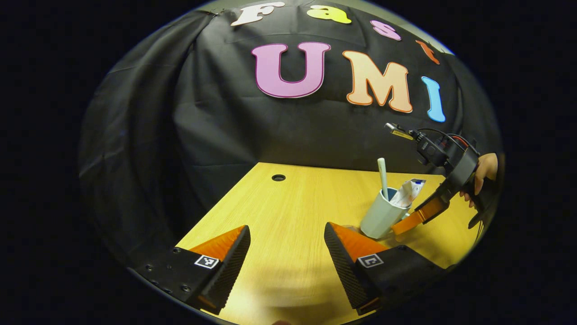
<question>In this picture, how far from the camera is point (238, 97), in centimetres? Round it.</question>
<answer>53 centimetres.</answer>
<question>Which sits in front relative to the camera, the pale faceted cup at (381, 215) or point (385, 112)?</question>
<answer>The pale faceted cup at (381, 215).</answer>
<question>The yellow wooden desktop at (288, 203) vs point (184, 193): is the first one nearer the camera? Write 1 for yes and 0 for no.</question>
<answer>1</answer>
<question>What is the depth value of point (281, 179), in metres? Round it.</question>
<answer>0.54 metres.</answer>
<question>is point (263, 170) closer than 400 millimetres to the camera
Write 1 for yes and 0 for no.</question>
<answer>0</answer>
